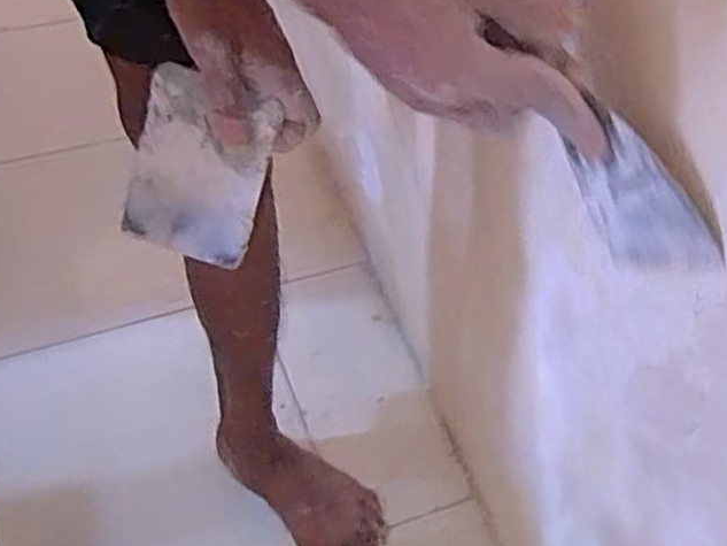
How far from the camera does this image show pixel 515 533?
0.733 metres

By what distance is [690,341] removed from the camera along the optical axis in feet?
1.162

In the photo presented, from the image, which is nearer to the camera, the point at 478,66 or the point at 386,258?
the point at 478,66

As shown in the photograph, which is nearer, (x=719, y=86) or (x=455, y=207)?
(x=719, y=86)

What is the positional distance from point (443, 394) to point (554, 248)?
1.347ft

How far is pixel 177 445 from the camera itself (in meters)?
0.920

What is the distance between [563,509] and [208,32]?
1.348 feet

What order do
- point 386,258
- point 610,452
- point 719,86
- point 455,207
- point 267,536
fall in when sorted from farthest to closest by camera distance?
1. point 386,258
2. point 267,536
3. point 455,207
4. point 610,452
5. point 719,86

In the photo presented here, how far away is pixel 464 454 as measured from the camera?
2.752 feet

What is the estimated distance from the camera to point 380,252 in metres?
1.033

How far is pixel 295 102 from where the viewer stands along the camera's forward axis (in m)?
0.475

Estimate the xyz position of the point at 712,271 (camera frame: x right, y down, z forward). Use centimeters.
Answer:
(15.6, -0.1, 32.8)

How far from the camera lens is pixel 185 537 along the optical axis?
2.792 feet

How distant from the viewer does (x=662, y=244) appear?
35.7cm

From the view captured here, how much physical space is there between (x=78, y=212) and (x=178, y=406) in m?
0.387

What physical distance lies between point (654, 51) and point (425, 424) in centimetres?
63.8

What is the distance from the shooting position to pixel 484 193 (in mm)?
599

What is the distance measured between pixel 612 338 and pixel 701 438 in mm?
91

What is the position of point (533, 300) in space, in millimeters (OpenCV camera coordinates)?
(124, 21, 543)

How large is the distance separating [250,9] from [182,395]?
0.601m

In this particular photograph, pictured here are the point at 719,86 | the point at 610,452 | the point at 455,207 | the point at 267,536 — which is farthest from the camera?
the point at 267,536

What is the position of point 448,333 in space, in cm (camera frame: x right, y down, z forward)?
(9.0, 6.5, 78.4)

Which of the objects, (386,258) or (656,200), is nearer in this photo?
(656,200)
